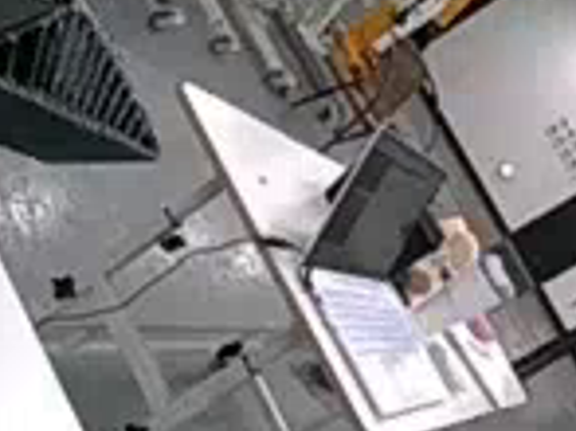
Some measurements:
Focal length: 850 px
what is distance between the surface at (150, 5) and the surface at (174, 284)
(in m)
1.56
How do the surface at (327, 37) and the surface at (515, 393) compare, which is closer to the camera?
surface at (515, 393)
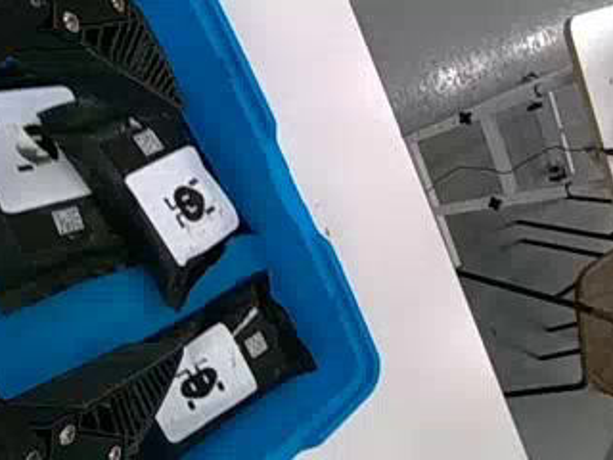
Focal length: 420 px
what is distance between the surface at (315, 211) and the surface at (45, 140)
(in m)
0.21
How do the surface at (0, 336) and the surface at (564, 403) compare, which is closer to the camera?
surface at (0, 336)
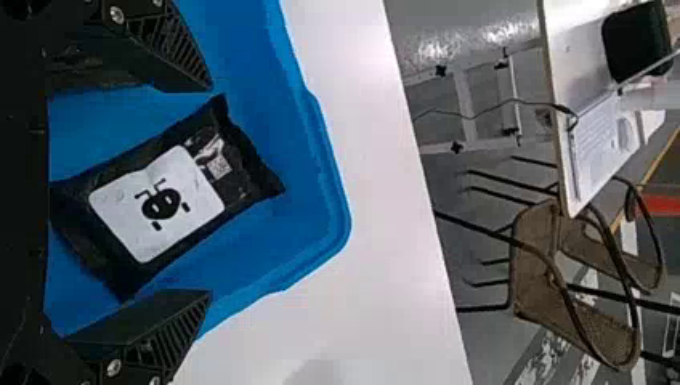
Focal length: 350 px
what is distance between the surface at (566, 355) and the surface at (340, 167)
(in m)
3.48
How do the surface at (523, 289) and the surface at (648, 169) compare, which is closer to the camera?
surface at (523, 289)
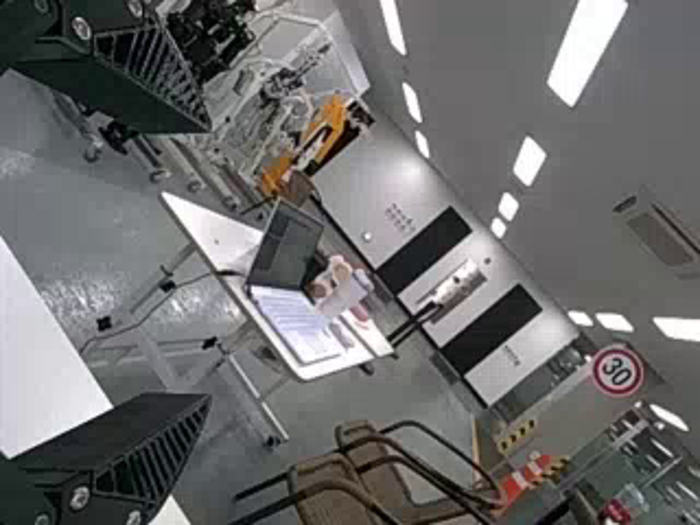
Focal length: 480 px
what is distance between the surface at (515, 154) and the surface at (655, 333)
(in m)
2.89
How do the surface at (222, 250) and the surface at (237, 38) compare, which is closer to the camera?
surface at (222, 250)
